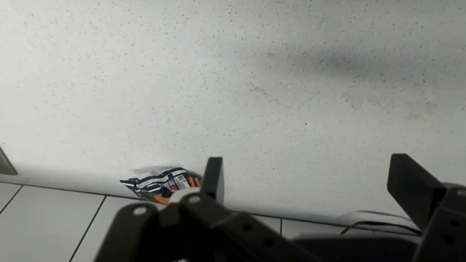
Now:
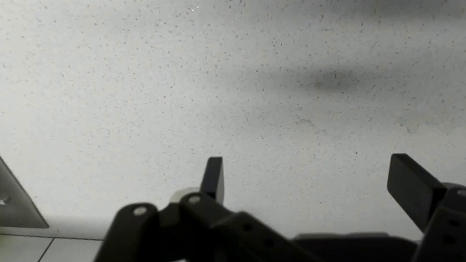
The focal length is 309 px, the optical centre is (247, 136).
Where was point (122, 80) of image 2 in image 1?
[85, 34]
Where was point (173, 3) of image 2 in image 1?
out of view
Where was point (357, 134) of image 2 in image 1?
[306, 106]
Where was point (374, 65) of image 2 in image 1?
[322, 40]
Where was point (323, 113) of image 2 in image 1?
[275, 83]
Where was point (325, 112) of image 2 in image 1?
[277, 82]
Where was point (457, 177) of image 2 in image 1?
hidden
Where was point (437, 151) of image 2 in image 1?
[378, 128]
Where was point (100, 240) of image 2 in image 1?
[67, 191]
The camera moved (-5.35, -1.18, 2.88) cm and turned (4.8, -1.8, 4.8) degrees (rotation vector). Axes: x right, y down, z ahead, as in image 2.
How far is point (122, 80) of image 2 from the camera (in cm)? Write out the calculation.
In image 1: (85, 34)
Lens distortion: small
With the camera's turn undone = (85, 34) rotated by (-4.8, 1.8, -4.8) degrees = (94, 76)
Disparity in x = 94 - 122 = -28 px
Pixels from centre = 94 - 247 = -153 px
Depth = (focal length × move right - pixels from centre × move ahead) / disparity = (309 × (-5.35) - (-153) × 2.88) / (-28) = (-1653.15 - (-440.64)) / (-28) = -1212.51 / (-28) = 43.3 cm
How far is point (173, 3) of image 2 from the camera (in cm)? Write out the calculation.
In image 1: out of view, so can't triangulate
Depth by eye ≈ 35.2 cm
